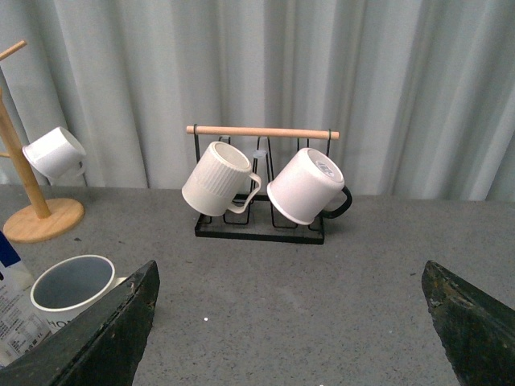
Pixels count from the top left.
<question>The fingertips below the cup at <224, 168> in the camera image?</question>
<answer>Yes</answer>
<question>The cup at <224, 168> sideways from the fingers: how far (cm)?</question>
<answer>Left 6.0 centimetres</answer>
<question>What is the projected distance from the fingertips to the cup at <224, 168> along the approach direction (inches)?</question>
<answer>14.1 inches</answer>
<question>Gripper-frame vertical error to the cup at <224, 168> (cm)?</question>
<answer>Down 13.3 centimetres</answer>
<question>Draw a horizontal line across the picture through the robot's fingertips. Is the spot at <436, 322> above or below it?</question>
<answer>Below</answer>
